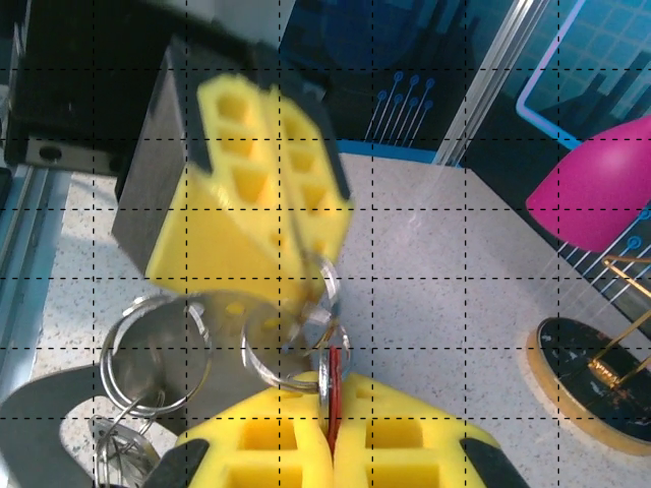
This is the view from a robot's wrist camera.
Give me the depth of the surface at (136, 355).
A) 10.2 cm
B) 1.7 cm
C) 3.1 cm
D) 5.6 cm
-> A)
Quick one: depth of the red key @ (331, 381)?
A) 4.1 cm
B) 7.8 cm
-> B)
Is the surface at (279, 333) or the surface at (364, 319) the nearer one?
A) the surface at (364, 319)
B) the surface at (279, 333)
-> B)
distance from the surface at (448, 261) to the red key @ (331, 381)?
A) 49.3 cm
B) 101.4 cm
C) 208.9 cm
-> A)
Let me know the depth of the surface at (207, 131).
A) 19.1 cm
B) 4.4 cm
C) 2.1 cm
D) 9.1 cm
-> D)
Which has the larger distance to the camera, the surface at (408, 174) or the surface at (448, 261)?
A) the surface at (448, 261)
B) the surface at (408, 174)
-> B)
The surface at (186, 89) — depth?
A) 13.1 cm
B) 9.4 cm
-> B)
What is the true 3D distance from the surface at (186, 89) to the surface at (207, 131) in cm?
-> 1.2 cm.
